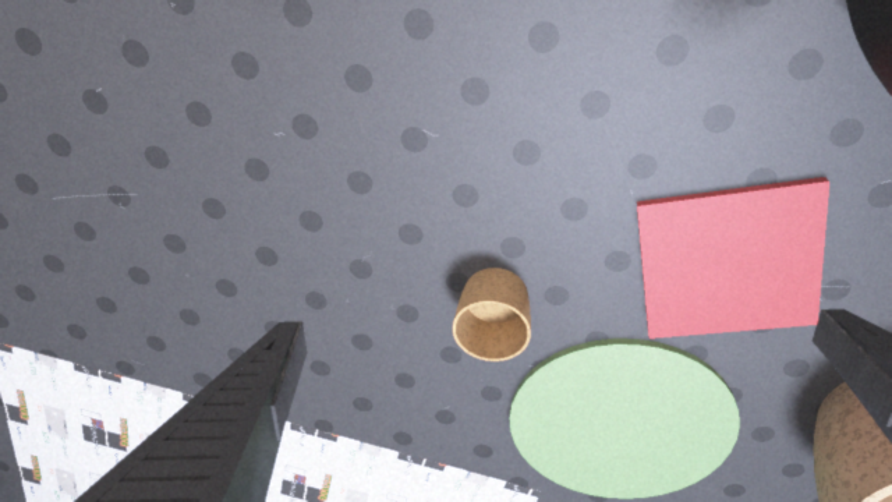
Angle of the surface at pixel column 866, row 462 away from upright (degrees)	4
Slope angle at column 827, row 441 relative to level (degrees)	77
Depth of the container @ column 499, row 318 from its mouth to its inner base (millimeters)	21
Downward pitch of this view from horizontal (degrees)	56
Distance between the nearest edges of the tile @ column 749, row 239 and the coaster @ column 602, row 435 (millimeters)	4
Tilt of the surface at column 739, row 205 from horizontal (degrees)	0
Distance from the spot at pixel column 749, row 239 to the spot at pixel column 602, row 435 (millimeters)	119
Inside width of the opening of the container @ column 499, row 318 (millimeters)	28
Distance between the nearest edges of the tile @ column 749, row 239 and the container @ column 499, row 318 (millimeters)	46
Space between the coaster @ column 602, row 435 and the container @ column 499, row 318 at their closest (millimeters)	26
